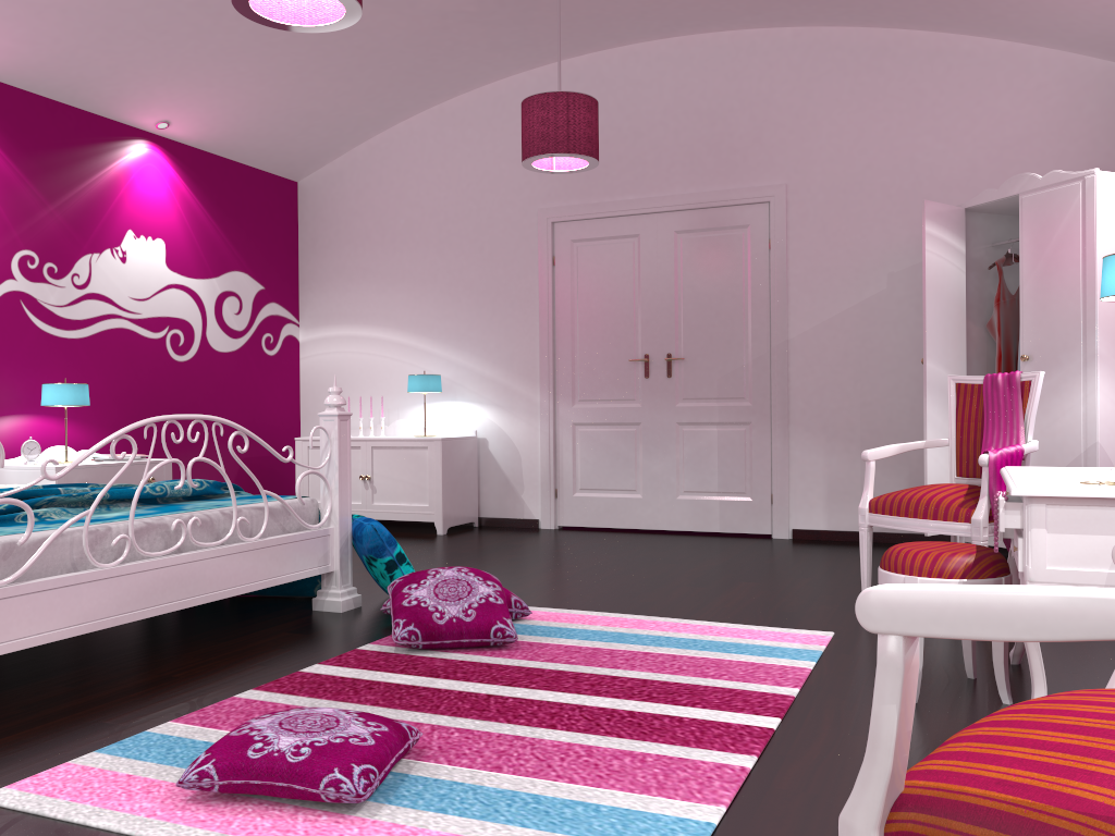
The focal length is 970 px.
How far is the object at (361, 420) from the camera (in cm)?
661.5
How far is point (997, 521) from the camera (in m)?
2.257
